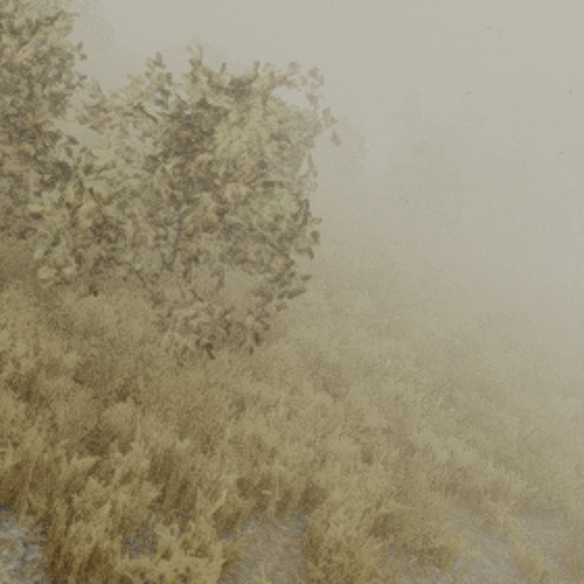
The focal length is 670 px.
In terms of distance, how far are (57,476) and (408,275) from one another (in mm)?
10687

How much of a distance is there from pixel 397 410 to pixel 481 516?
4.57 ft

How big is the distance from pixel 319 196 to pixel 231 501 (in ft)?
49.7

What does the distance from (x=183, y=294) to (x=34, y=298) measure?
1.69 m

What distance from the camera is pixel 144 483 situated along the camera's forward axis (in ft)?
15.3

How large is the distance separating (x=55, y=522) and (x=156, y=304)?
349 cm

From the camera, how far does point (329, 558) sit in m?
4.51

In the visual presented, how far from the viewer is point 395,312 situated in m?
12.6

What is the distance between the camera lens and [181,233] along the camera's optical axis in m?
7.57

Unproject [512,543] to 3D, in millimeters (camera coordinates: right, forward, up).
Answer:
(2149, 6684, -2362)

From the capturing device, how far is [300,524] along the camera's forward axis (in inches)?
212

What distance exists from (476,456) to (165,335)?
375 cm

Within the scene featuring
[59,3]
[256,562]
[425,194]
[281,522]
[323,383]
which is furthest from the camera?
[425,194]

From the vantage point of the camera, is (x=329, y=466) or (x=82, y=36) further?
(x=82, y=36)

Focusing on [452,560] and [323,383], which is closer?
[452,560]

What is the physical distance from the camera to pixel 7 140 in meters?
6.57

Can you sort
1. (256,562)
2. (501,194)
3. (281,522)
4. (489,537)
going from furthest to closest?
(501,194), (489,537), (281,522), (256,562)

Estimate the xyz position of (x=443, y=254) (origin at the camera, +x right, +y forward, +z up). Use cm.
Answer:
(522, 2233, 137)

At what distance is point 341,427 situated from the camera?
21.9 feet

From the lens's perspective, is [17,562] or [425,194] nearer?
[17,562]

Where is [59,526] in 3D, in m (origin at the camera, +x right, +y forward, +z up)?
(-1.24, 3.94, -1.23)

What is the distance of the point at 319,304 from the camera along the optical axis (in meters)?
9.53

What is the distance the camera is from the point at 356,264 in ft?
44.2
